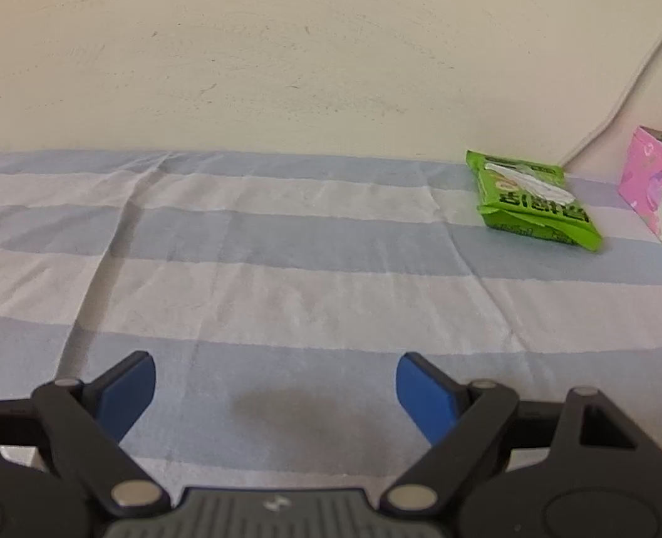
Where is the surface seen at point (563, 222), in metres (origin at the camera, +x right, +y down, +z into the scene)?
(0.156, -0.029, 0.283)

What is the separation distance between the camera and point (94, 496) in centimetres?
5.8

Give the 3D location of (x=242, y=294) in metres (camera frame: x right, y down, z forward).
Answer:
(-0.044, 0.013, 0.229)

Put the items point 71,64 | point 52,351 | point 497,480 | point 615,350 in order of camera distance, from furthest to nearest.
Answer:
point 71,64, point 615,350, point 52,351, point 497,480

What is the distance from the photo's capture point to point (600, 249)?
298 millimetres

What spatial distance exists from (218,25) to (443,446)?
359 millimetres

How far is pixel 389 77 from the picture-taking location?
0.369 m

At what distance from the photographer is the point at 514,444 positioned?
9.1 centimetres

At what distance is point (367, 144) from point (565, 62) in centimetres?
20.7

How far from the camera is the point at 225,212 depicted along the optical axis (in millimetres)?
297

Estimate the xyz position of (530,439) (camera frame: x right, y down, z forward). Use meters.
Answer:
(0.044, 0.037, 0.091)

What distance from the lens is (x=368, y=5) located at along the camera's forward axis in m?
0.331

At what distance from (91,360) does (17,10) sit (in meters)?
0.338

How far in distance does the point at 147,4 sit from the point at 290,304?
27.9 centimetres

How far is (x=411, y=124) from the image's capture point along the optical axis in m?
0.396

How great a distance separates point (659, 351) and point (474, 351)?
12.0cm

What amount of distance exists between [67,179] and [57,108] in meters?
0.093

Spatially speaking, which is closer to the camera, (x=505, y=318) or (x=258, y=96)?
(x=505, y=318)

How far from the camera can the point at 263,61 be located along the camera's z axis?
35.4cm

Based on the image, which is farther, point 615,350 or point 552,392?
point 615,350

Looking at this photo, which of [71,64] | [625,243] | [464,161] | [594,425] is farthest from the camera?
[464,161]

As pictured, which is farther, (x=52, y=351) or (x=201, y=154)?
(x=201, y=154)

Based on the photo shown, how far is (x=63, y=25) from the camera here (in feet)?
1.030
